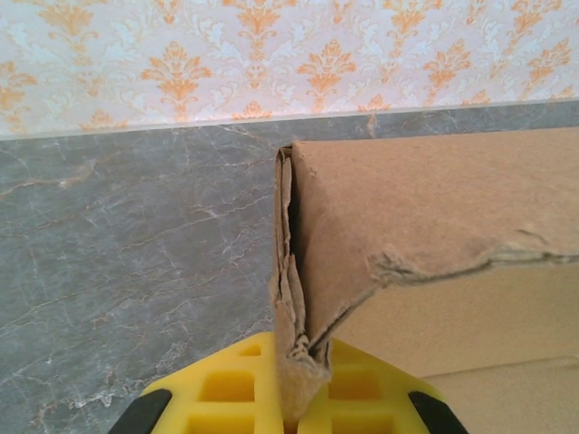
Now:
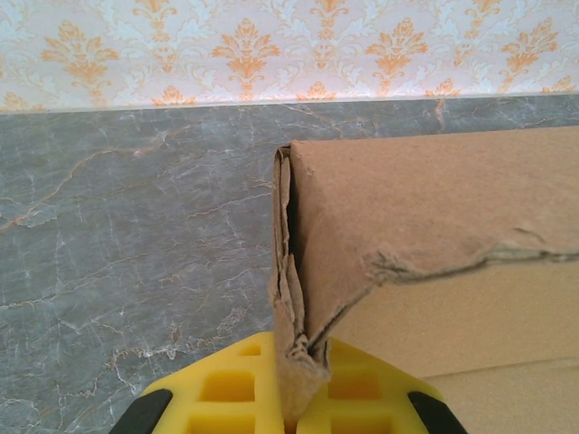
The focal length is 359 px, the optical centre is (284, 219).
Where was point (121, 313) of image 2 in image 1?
[48, 362]
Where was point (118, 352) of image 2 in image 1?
[46, 406]
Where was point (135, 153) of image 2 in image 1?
[60, 184]
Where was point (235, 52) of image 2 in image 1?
[165, 74]
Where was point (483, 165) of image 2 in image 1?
moved
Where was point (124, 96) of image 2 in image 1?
[47, 122]
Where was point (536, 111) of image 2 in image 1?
[457, 123]
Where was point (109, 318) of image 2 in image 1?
[35, 369]
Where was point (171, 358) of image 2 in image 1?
[107, 404]
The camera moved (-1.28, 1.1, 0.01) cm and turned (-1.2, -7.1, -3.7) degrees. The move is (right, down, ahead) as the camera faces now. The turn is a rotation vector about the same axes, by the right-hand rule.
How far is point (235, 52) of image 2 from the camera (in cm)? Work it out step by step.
Match in image 1: (165, 74)
Lens distortion: small
With the camera's turn undone = (165, 74) rotated by (1.2, 7.1, 3.7) degrees = (221, 64)
Parallax in x = 221 - 235 = -14 px
Pixels from centre = 221 - 284 = -63 px
Depth = (focal length · move right - pixels from centre · move ahead) / parallax = (359 · (-1.28) - (-63) · 0.01) / (-14) = (-459.52 - (-0.63)) / (-14) = -458.89 / (-14) = 32.8 cm
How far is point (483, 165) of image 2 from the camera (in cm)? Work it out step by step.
Match in image 1: it moved, so can't triangulate
Estimated depth ≈ 9.5 cm
